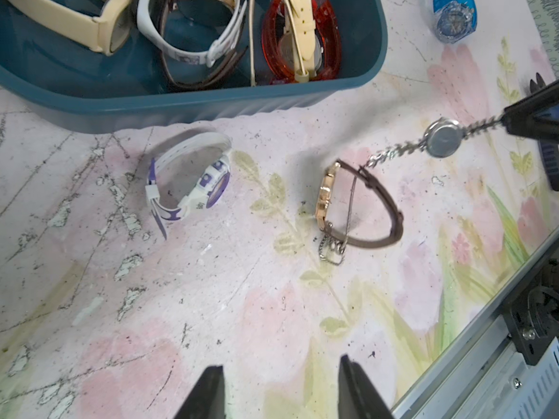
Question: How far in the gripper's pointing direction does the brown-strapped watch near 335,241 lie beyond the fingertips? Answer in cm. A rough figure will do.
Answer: 16 cm

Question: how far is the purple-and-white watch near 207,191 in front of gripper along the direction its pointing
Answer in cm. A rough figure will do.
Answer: 11 cm

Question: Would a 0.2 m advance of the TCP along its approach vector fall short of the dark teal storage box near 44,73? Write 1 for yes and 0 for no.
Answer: 0

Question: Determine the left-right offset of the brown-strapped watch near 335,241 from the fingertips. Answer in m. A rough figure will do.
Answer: right: 0.04 m

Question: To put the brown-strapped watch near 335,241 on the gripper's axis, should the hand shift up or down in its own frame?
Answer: down

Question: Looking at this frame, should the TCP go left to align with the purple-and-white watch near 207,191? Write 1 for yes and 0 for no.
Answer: 1

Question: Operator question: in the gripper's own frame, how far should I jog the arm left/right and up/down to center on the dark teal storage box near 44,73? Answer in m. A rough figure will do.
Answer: left: 0.14 m, up: 0.07 m

